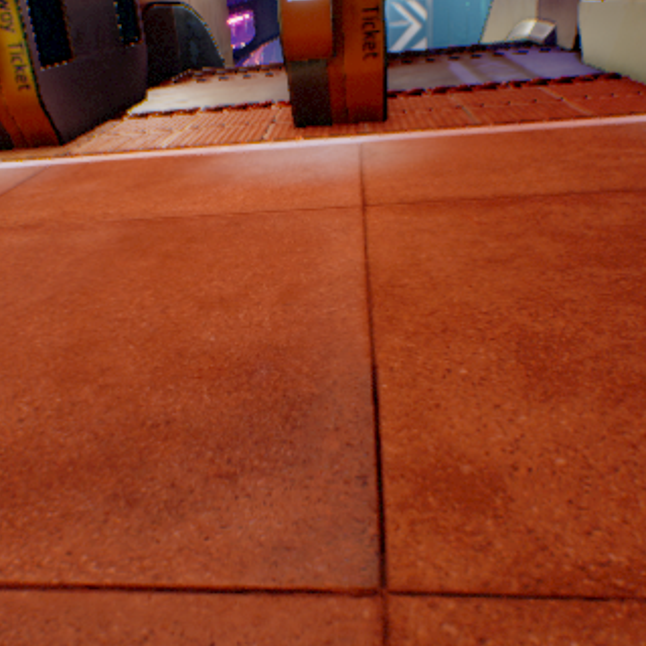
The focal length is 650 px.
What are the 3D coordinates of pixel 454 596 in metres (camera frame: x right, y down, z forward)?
(0.15, 0.32, 0.80)

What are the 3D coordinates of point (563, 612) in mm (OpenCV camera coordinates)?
(268, 324, 781)

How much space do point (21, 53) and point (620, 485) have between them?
10.9ft

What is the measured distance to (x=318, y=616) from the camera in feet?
2.57

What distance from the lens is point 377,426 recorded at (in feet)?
3.61

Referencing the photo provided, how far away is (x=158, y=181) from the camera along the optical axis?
265 centimetres

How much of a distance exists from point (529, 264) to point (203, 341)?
830 millimetres

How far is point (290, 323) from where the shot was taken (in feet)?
4.74

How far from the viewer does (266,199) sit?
230 cm

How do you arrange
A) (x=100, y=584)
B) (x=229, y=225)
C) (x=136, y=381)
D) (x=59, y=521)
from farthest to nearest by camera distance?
1. (x=229, y=225)
2. (x=136, y=381)
3. (x=59, y=521)
4. (x=100, y=584)

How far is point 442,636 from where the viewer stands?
2.49 ft

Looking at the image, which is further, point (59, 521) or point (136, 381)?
point (136, 381)

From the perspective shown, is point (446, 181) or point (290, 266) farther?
point (446, 181)

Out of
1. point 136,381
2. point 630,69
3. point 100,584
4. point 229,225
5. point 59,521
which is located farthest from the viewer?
point 630,69

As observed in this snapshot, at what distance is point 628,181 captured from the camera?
7.18 feet

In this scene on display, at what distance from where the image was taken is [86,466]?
1041 millimetres

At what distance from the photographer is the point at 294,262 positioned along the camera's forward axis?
1758 millimetres

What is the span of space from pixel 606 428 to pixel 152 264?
1.24 metres

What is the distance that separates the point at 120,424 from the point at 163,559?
1.11 ft

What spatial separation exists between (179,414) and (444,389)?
48 centimetres

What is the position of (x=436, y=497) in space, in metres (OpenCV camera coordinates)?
(0.16, 0.24, 0.95)

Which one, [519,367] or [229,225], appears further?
[229,225]

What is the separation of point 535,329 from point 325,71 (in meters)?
2.19
